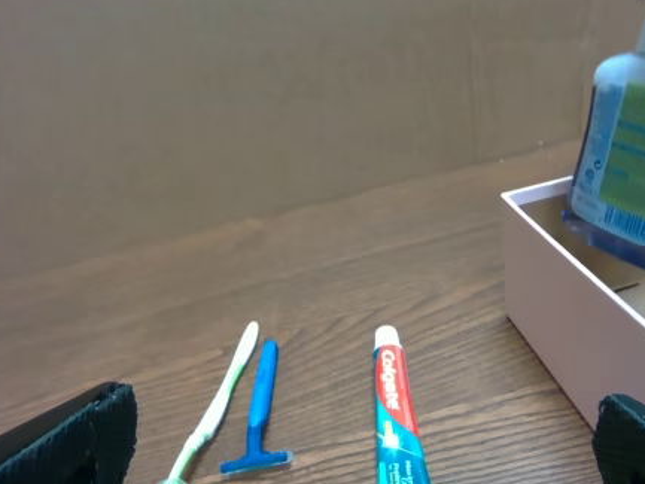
Prompt: What distance is the spot at pixel (347, 152) from the camera at, in inches?
Response: 23.4

Prompt: Let me know the depth of the spot at pixel (632, 332). (Unit: inches)
Response: 7.9

Prompt: whats closer to the camera the spot at pixel (242, 309) or the spot at pixel (556, 303)
Response: spot at pixel (556, 303)

Prompt: How far do you reckon the spot at pixel (632, 332) is from the spot at pixel (100, 163), in inches?
Response: 21.9

Prompt: How far does the camera sit from the spot at pixel (192, 233), in inches?
Response: 24.7

Prompt: how far between the spot at pixel (140, 166) and the spot at pixel (192, 233)
(Unit: inches)
Response: 4.0

Prompt: How far into the scene is the spot at pixel (140, 166), counting from the camera, in inches?
Response: 22.9

